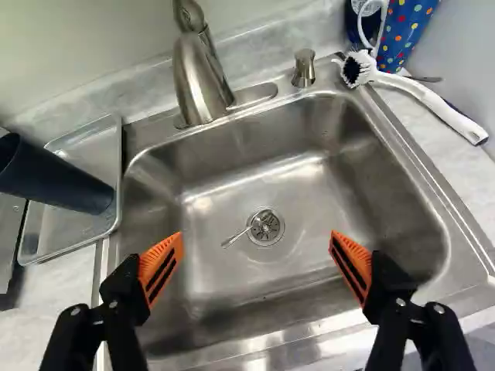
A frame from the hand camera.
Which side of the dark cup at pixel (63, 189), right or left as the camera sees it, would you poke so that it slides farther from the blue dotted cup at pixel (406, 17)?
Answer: right
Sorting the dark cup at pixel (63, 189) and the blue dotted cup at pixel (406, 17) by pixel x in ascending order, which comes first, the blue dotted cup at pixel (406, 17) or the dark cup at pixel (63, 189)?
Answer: the dark cup
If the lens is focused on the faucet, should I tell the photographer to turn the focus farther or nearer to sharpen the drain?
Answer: farther
